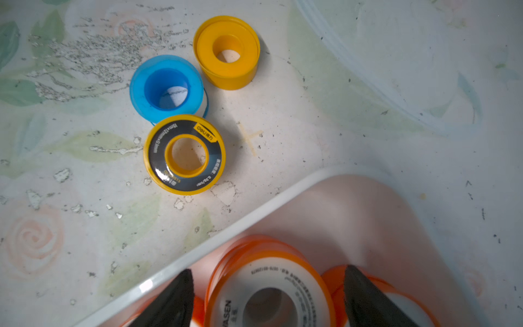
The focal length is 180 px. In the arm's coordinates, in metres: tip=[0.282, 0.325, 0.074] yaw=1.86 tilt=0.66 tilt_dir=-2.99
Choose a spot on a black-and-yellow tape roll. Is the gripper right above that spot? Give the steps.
Black-and-yellow tape roll: at (184, 154)
Where the gripper would land: (263, 269)
Offset right in the picture ≈ -0.064 m
Offset up in the picture ≈ 0.073 m
Picture right, in the arm's axes = (cos(yaw), sin(yaw)) = (cos(1.86), sin(1.86)) = (-0.285, 0.958)
Picture up, in the arm's axes = (-sin(yaw), cos(yaw)) = (-0.958, -0.285)
Move = offset right × picture right + offset up × picture up = -0.064 × (-0.285, 0.958) + 0.073 × (-0.958, -0.285) = (-0.052, -0.082) m
Goal = tip + move = (0.282, 0.325) + (-0.052, -0.082) = (0.230, 0.243) m
Distance to move = √((-0.052)² + (-0.082)²) = 0.097 m
Lined up (within 0.02 m)? 0.097 ≥ 0.02, so no
